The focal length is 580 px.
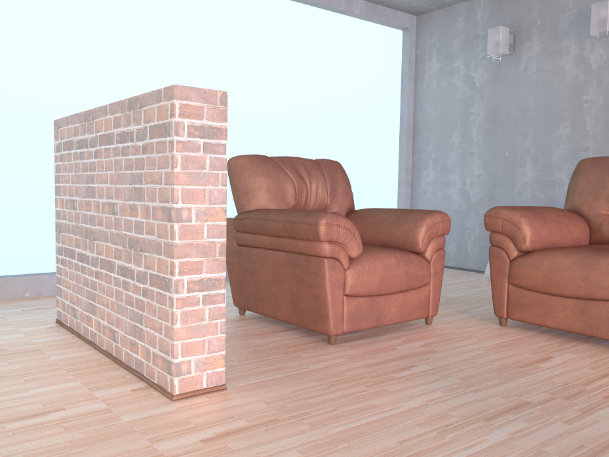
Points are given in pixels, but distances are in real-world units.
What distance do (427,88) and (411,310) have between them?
3310 mm

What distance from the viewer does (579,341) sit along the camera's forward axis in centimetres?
287

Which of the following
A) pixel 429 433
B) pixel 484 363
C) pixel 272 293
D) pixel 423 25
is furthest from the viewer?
pixel 423 25

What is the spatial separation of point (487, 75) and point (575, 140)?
40.8 inches

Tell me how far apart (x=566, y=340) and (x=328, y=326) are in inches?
47.6

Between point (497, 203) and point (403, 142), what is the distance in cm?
120

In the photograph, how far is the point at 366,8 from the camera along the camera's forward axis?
5.38 metres

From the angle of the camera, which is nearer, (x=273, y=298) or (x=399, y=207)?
(x=273, y=298)

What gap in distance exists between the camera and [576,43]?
14.9 ft

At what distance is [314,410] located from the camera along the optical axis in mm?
1907

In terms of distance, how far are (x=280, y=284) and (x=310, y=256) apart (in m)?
0.30

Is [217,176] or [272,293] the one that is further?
[272,293]

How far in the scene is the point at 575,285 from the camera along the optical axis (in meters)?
2.79

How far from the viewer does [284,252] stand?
287cm

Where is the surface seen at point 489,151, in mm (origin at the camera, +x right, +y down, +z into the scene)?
(1649, -684, 5178)

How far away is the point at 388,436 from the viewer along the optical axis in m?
1.71

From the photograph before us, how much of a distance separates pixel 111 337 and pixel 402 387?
121 cm

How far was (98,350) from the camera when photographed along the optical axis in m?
2.55

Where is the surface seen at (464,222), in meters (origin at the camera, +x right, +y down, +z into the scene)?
(1.49, -0.05, 5.41)

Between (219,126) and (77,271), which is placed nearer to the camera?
(219,126)

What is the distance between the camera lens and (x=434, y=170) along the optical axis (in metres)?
5.67

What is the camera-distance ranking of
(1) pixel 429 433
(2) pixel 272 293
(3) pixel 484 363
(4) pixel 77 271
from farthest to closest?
(2) pixel 272 293, (4) pixel 77 271, (3) pixel 484 363, (1) pixel 429 433

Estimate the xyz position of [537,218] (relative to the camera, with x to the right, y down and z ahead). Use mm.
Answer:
(1255, -53, 3115)
